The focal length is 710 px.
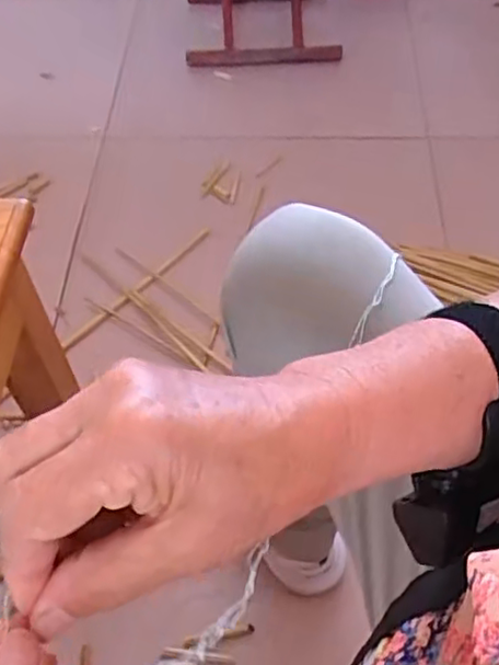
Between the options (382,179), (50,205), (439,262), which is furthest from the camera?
(382,179)

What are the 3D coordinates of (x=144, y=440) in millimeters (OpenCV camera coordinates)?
(-30, 31, 207)

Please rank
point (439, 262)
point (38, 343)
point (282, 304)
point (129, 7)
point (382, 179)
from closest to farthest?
point (282, 304) < point (38, 343) < point (439, 262) < point (382, 179) < point (129, 7)

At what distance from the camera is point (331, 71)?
151.9 centimetres

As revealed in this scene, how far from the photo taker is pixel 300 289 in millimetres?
486

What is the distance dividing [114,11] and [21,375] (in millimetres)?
1295

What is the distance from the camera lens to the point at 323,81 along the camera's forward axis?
1.537 metres

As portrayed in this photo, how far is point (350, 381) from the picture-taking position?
25.6 centimetres

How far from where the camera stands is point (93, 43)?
5.671ft

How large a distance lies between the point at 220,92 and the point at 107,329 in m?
0.694

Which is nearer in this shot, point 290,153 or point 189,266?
point 189,266

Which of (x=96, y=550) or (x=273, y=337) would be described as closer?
(x=96, y=550)

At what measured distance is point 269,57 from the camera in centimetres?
150.6

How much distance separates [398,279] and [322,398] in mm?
247

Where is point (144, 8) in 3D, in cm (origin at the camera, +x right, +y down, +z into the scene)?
(-23.6, -74.3, 168.7)

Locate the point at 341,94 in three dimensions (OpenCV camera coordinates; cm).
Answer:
(20.4, -51.6, 155.3)

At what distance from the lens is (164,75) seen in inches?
61.60

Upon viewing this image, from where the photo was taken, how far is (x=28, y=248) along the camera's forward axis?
48.14 inches

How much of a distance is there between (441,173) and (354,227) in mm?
922

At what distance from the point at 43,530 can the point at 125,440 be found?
1.43 inches

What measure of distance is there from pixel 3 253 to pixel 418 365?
0.369 meters

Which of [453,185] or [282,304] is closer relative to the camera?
[282,304]

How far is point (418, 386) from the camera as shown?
0.853 feet
